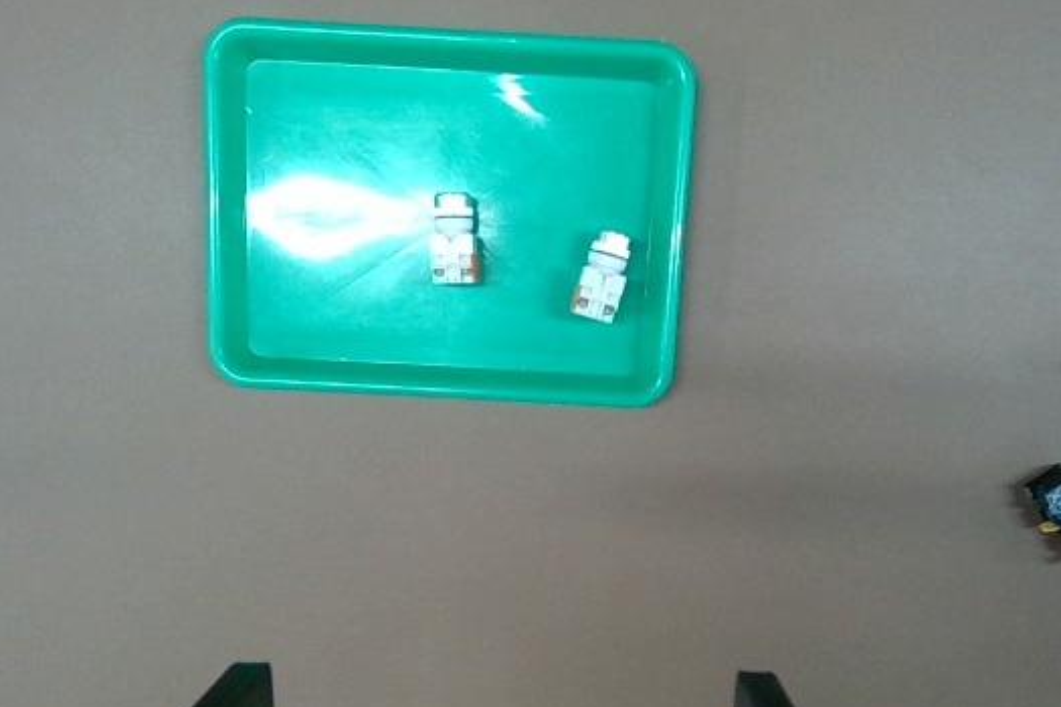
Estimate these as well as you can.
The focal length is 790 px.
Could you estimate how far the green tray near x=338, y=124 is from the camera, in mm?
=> 560 mm
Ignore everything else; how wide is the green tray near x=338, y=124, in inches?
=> 13.3 in
